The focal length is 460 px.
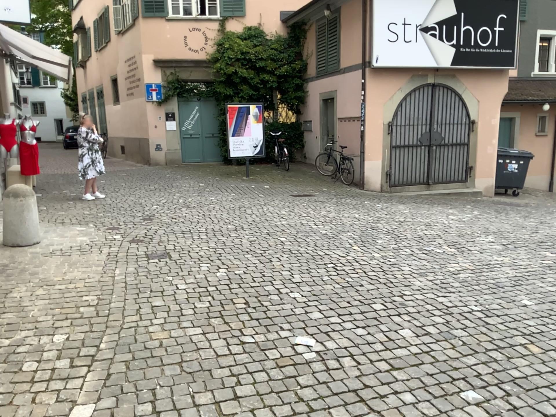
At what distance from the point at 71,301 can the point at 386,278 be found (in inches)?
112

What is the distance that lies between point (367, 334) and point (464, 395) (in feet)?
2.68

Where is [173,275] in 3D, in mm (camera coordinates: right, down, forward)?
(-945, 637, 4367)

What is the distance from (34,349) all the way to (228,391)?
131 centimetres

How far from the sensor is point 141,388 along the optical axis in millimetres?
2535

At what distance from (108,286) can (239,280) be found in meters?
1.15

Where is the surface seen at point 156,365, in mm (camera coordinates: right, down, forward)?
(-707, 944, 2781)

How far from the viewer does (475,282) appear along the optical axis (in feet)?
14.7

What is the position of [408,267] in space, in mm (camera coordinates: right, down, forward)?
(1426, 617, 4863)

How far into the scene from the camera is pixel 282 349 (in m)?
3.02

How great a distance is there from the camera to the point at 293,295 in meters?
3.97

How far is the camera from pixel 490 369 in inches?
113

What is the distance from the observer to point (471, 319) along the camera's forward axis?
362cm

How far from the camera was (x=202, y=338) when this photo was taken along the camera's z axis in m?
3.12

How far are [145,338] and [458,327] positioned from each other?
2.27m

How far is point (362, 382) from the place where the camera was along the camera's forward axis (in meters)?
2.68

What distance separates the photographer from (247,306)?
370 cm
